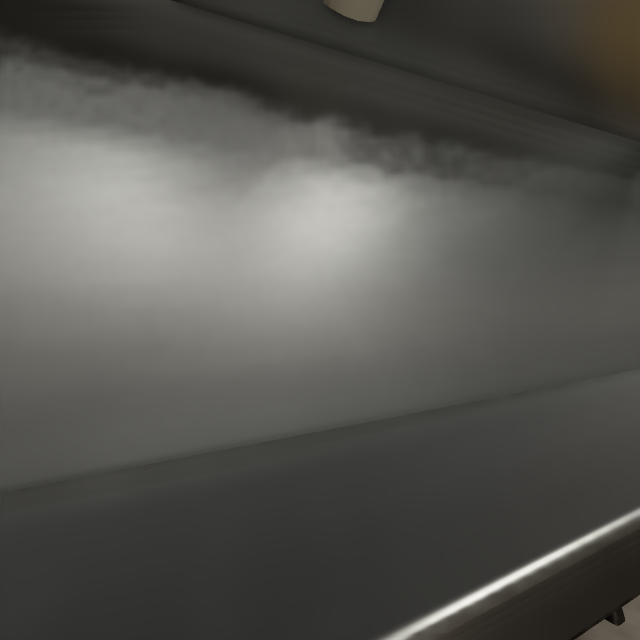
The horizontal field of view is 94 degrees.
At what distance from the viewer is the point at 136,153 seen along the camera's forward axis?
25.2 centimetres

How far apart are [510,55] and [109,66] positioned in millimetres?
482

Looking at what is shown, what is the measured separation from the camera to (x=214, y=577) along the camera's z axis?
67 millimetres

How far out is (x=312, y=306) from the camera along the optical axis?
0.897 ft

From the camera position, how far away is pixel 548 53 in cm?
40.4

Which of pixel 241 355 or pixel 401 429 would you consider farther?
pixel 241 355

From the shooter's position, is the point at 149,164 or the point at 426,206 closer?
the point at 149,164

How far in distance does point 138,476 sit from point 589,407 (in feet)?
0.957

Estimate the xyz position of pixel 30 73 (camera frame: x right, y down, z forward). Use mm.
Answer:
(-233, -198, 238)

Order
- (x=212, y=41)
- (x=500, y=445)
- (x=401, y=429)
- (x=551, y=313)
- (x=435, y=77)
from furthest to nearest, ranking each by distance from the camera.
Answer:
(x=435, y=77) → (x=551, y=313) → (x=212, y=41) → (x=401, y=429) → (x=500, y=445)

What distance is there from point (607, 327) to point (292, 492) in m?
0.521

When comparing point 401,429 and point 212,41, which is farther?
point 212,41

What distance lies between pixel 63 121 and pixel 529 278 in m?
0.514

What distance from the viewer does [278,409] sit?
9.51 inches

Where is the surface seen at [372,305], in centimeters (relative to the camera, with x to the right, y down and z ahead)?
(5.2, -1.4, 29.6)

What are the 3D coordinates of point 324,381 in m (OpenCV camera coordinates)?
(0.004, 0.054, 0.260)

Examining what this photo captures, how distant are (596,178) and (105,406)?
759mm

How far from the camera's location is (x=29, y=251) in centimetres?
21.0

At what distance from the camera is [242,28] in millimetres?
324

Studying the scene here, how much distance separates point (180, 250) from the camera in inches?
9.65

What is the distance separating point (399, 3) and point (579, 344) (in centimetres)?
46.3

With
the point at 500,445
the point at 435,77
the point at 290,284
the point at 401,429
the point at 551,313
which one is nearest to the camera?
the point at 500,445

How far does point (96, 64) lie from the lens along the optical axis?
25.8cm
